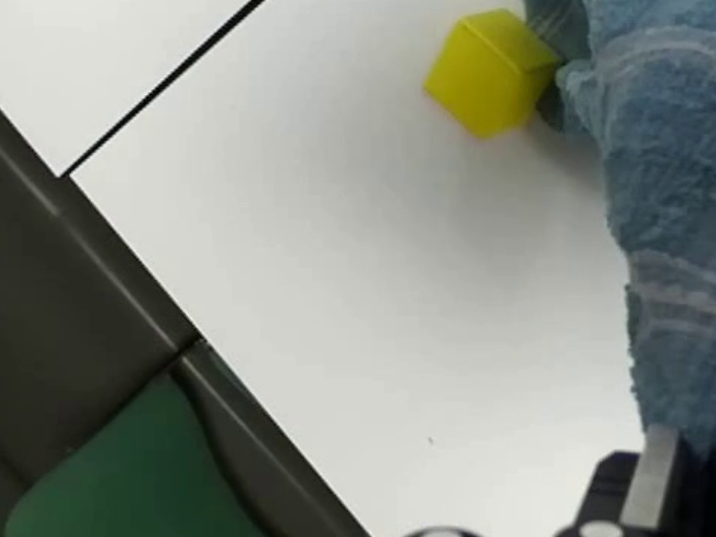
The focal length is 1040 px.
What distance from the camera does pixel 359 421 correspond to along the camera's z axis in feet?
2.737

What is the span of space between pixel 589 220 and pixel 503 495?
259 millimetres

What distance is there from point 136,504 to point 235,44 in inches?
26.24

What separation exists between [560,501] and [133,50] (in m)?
0.454

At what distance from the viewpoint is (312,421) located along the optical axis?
85.9 cm

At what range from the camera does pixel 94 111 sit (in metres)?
0.804

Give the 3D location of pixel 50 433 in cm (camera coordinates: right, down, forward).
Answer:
(-45.4, 25.0, 159.7)

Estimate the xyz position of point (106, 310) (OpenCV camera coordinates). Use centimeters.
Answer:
(-32.2, 5.8, 139.5)

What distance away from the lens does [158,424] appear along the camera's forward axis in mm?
1261

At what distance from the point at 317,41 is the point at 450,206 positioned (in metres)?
0.135

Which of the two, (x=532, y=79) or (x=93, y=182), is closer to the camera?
(x=532, y=79)

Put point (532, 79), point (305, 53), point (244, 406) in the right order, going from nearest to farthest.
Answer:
point (532, 79) < point (305, 53) < point (244, 406)

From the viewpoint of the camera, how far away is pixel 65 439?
1584 millimetres

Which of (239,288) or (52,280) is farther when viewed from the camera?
(52,280)

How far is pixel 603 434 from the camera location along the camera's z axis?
0.735m

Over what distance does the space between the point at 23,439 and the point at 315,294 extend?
1.005 m

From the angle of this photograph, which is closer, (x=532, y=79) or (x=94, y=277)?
(x=532, y=79)

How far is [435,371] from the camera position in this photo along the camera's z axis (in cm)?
77.6

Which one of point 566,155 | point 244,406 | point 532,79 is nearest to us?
point 532,79

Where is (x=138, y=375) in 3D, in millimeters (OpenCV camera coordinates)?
(-290, 147, 1427)

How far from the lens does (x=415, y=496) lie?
2.788 ft

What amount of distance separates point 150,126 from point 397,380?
0.259m

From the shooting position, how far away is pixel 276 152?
743 millimetres
